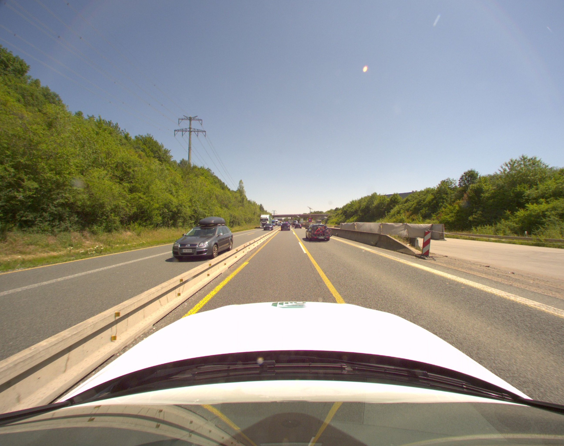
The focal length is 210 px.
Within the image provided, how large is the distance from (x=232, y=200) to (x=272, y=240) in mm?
46320

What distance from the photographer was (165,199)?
22.8 m

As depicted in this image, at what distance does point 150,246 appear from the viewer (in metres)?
15.0

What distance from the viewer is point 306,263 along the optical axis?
783 centimetres

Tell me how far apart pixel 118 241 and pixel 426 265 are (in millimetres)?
17797

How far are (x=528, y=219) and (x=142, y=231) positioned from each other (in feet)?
130

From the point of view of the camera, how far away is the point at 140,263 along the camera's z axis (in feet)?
27.0

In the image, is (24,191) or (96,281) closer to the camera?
(96,281)

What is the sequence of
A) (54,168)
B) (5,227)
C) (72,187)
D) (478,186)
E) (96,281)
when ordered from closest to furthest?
(96,281)
(5,227)
(54,168)
(72,187)
(478,186)

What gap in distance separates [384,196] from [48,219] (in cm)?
7805

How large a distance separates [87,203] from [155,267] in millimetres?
10504

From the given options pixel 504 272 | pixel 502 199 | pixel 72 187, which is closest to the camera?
pixel 504 272

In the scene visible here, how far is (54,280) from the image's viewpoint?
5905mm

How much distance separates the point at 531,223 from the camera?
78.6ft

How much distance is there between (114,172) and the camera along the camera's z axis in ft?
63.7

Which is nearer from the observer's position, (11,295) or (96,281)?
(11,295)

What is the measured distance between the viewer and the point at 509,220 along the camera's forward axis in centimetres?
2709

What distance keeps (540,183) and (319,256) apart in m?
35.9

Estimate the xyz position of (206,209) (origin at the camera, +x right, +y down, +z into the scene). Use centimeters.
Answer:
(-1250, -191, 3304)

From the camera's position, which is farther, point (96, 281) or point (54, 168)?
point (54, 168)

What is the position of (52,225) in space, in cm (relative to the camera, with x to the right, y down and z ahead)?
(-1303, 22, 1177)

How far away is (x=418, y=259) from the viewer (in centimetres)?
848

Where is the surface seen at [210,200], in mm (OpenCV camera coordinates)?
(-14443, -4088, 40422)
